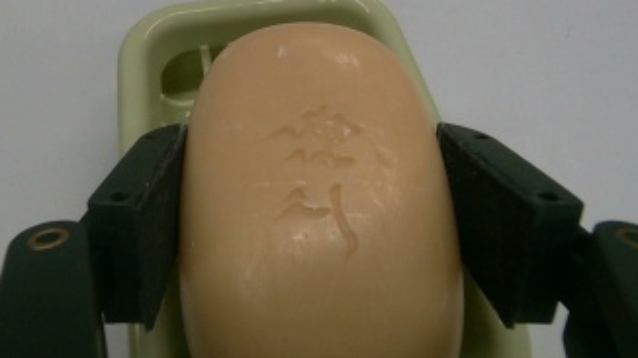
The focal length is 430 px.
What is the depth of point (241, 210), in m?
0.070
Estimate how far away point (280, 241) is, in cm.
6.6
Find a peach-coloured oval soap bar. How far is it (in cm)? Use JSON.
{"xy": [321, 270], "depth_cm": 6.5}
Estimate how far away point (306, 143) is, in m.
0.074
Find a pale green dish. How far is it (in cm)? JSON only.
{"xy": [179, 38], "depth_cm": 12.9}
